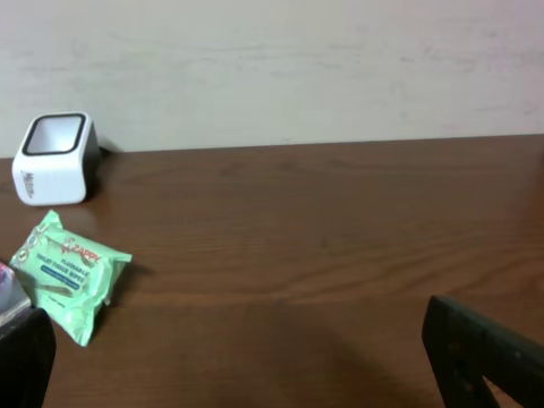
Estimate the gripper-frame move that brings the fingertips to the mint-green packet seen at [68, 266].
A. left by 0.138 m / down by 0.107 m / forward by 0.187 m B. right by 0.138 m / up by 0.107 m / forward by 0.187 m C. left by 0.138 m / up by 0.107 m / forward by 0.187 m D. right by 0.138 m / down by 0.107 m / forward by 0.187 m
A.

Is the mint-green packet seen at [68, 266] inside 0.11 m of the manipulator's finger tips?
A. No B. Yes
A.

